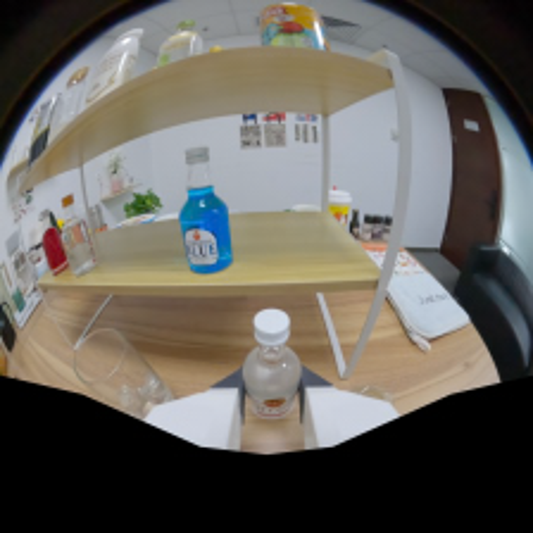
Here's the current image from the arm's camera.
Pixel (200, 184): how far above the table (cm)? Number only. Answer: 23.0
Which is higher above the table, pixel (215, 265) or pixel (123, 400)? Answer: pixel (215, 265)
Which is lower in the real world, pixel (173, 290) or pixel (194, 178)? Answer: pixel (173, 290)
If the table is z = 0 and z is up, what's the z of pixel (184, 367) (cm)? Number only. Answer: 0.0
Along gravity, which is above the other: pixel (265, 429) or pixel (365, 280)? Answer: pixel (365, 280)
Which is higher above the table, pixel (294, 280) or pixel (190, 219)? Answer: pixel (190, 219)
